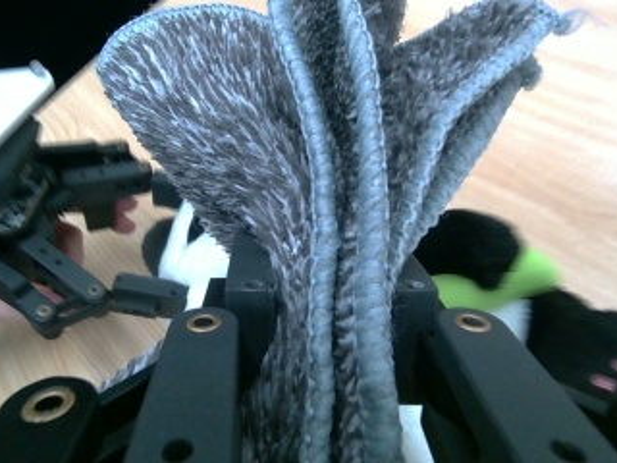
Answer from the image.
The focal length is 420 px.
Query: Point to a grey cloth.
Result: (334, 174)
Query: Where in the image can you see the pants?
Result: Not in the image.
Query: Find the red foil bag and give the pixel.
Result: Not in the image.
